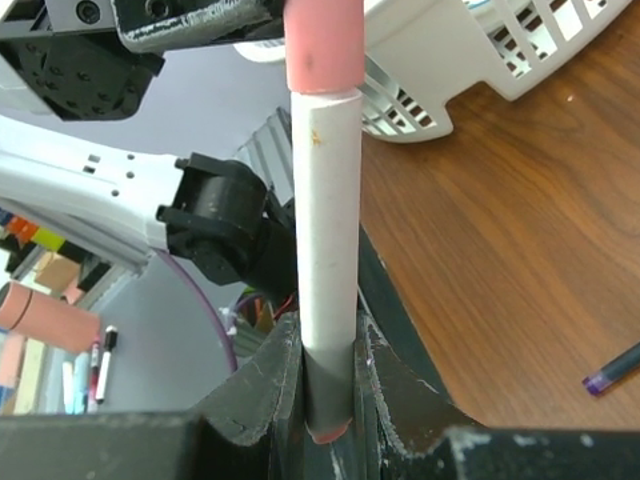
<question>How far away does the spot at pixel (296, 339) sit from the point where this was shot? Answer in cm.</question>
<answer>About 11.9 centimetres from the camera.</answer>
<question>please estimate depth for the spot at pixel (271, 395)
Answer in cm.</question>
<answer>About 8.8 centimetres from the camera.</answer>
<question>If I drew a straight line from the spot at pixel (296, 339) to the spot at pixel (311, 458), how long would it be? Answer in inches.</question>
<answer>About 12.1 inches apart.</answer>
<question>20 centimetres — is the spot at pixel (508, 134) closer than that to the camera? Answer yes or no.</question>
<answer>no</answer>
